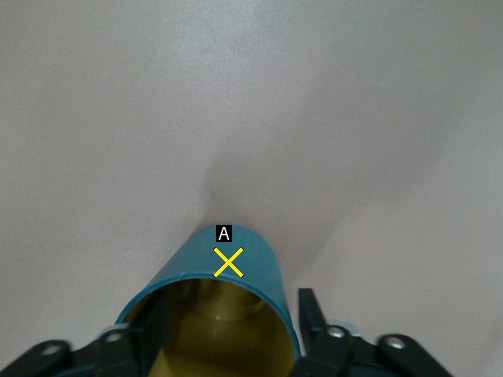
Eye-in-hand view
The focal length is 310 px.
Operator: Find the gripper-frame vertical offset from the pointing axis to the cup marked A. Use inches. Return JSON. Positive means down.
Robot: {"down_in": -1.1}
